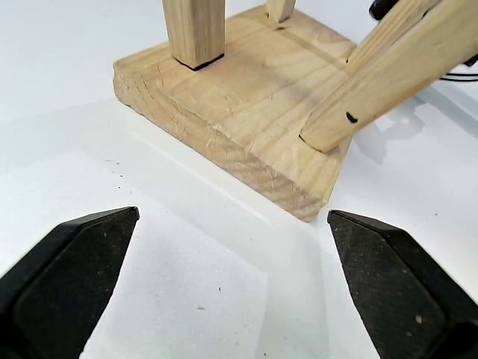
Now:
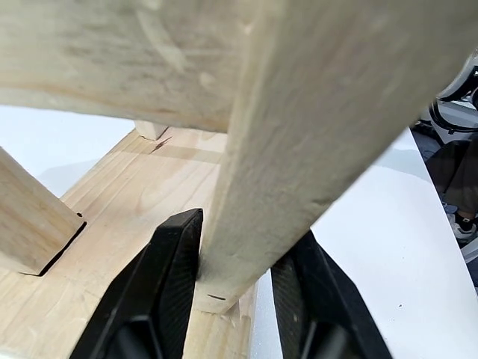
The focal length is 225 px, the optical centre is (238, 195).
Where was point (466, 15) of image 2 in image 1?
out of view
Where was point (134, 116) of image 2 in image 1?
out of view
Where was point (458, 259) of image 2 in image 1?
out of view
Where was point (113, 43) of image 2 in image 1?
out of view
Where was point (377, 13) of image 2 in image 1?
out of view
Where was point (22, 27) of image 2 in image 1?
out of view
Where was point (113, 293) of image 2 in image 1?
on the gripper
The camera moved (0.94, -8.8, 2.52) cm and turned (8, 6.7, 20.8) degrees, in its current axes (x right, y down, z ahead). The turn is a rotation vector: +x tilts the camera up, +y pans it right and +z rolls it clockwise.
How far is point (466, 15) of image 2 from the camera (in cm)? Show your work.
Same point in image 1: out of view, so can't triangulate
Depth by eye ≈ 2.5 cm
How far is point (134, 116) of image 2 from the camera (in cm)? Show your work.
Same point in image 1: out of view, so can't triangulate
Depth by eye ≈ 4.5 cm
